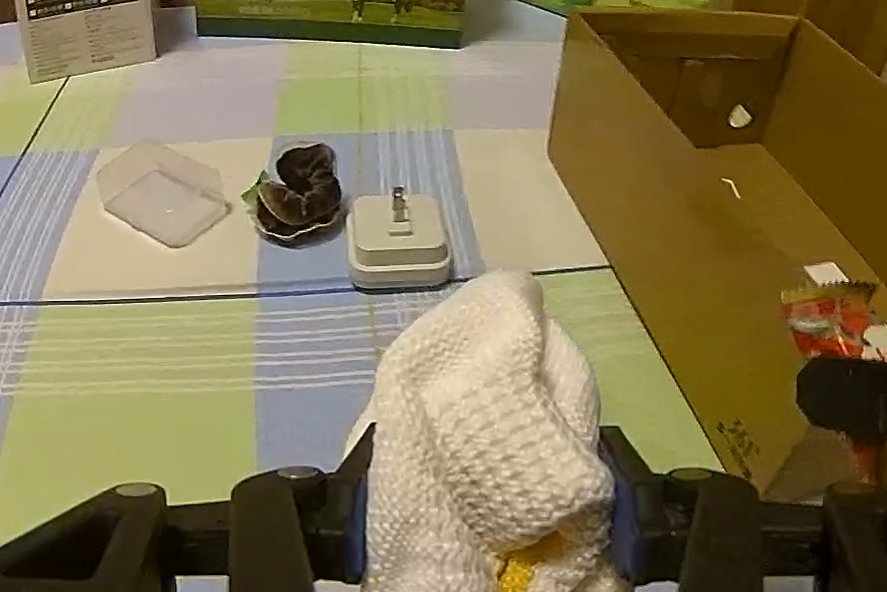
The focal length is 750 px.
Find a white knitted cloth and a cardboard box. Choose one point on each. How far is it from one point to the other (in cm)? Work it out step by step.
White knitted cloth: at (494, 436), depth: about 11.7 cm
Cardboard box: at (678, 216), depth: about 40.0 cm
Offset across the image: about 11.2 cm
Depth offset = 40.0 - 11.7 = 28.3 cm
Total distance = sqrt(offset across the image^2 + depth offset^2) = sqrt(11.2^2 + 28.3^2) = 30.4 cm
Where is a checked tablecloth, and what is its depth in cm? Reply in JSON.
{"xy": [51, 406], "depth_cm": 35.9}
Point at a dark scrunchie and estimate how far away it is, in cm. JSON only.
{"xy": [300, 196], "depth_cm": 47.5}
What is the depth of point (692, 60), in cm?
56.3
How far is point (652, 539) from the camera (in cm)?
10.0
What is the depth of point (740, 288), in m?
0.35
